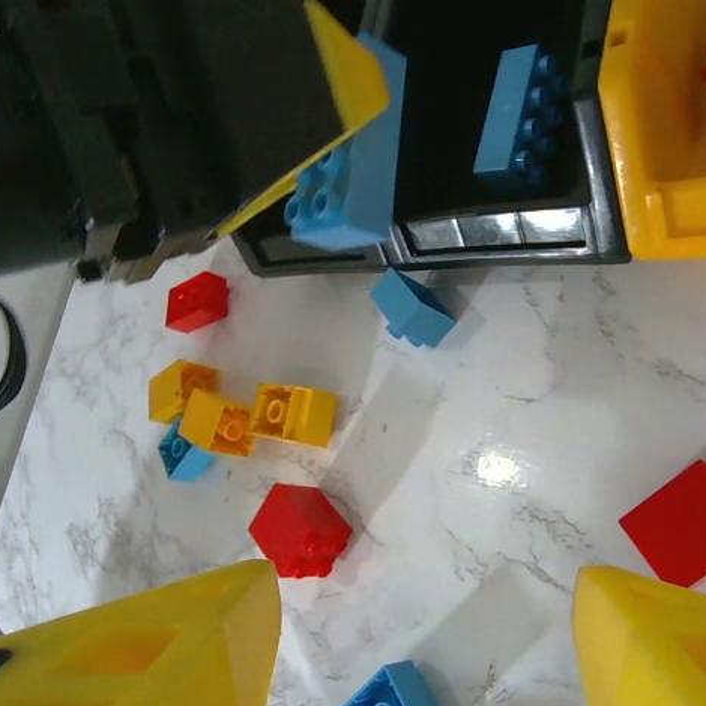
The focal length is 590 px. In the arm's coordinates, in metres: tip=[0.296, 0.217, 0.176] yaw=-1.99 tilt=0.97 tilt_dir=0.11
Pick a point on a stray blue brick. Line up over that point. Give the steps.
Stray blue brick: pixel (413, 308)
Where the gripper would land: (689, 590)
Error right in the picture ~ -0.099 m
Error up in the picture ~ 0.126 m
Picture right, in the arm's axes = (cos(yaw), sin(yaw)) = (cos(-1.99), sin(-1.99)) = (-0.407, -0.913)
Picture up, in the arm's axes = (-sin(yaw), cos(yaw)) = (0.913, -0.407)
Move = error right * picture right + error up * picture up = -0.099 * (-0.407, -0.913) + 0.126 * (0.913, -0.407) = (0.155, 0.039) m
Target = tip + move = (0.296, 0.217) + (0.155, 0.039) = (0.451, 0.256) m
Distance to move = sqrt(0.155**2 + 0.039**2) = 0.160 m
Lined up before the move (within 0.02 m)? 0.160 >= 0.02, so no
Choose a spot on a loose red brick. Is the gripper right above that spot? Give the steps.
Loose red brick: pixel (694, 521)
Where the gripper would land: (689, 590)
Error right in the picture ~ 0.009 m
Error up in the picture ~ 0.022 m
Picture right, in the arm's axes = (cos(yaw), sin(yaw)) = (cos(-1.99), sin(-1.99)) = (-0.407, -0.913)
Picture up, in the arm's axes = (-sin(yaw), cos(yaw)) = (0.913, -0.407)
Move = error right * picture right + error up * picture up = 0.009 * (-0.407, -0.913) + 0.022 * (0.913, -0.407) = (0.016, -0.017) m
Target = tip + move = (0.296, 0.217) + (0.016, -0.017) = (0.312, 0.200) m
Distance to move = sqrt(0.016**2 + (-0.017)**2) = 0.023 m
Lined up (within 0.02 m)? 0.023 >= 0.02, so no
